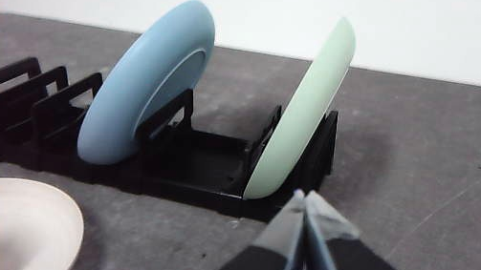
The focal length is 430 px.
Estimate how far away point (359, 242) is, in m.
0.100
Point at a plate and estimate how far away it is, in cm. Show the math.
Location: (163, 64)
Opposite edges: (80, 157), (209, 13)
Size in the image = √((209 − 80)² + (157 − 13)²) = 193 px
True size ≈ 18.1 cm
Distance from the camera = focal length × true size / size in the image = 430 × 18.1 / 193 = 40.3 cm
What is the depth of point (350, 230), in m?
0.105
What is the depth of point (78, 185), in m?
0.449
